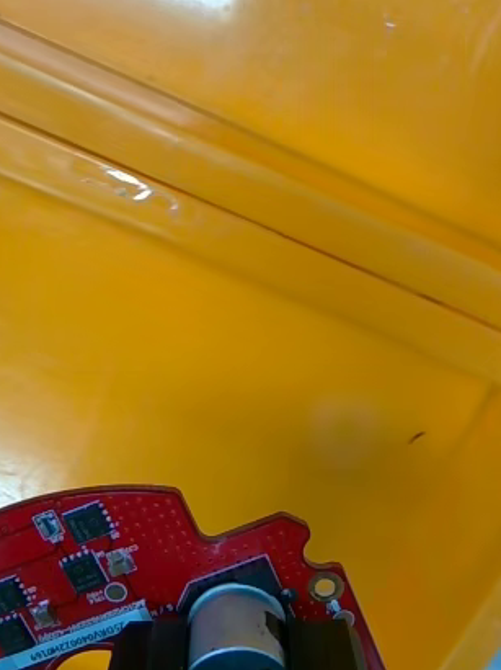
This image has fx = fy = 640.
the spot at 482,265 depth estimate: 18.4 cm
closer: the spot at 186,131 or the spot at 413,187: the spot at 186,131
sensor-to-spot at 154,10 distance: 22.0 cm
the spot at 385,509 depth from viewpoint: 28.6 cm
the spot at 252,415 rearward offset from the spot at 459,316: 8.1 cm
